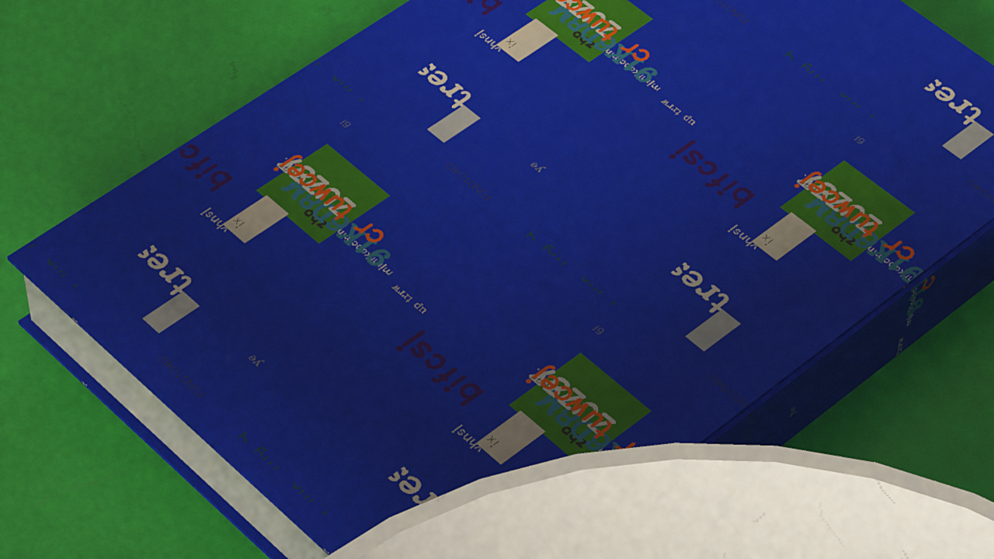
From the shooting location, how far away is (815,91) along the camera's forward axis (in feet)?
1.978

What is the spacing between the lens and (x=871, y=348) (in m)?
0.574

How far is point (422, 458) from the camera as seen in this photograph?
54.4 centimetres

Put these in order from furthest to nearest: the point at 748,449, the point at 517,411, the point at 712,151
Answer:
the point at 712,151 > the point at 517,411 > the point at 748,449

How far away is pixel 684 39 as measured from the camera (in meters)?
0.612

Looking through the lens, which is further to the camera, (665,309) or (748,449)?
(665,309)

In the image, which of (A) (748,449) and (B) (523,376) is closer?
(A) (748,449)

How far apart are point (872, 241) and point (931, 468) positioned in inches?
1.74

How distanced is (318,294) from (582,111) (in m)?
0.069

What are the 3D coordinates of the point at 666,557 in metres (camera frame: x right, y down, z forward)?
(0.026, 0.042, 0.467)

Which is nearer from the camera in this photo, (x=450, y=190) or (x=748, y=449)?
(x=748, y=449)

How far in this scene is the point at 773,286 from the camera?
57.0cm

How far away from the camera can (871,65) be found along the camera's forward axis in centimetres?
60.8

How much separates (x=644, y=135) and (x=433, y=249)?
0.050 metres

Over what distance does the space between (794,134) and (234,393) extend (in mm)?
123

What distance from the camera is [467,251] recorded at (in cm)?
57.5

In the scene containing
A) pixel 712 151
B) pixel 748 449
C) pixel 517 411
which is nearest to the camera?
pixel 748 449

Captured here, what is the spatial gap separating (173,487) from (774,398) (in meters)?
0.111

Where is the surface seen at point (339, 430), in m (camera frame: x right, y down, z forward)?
(-0.028, 0.027, 0.547)

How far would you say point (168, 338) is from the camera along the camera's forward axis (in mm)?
561

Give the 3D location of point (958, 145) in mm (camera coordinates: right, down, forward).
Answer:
(89, -26, 594)

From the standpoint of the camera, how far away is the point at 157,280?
570 millimetres

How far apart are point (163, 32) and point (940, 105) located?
0.531 feet
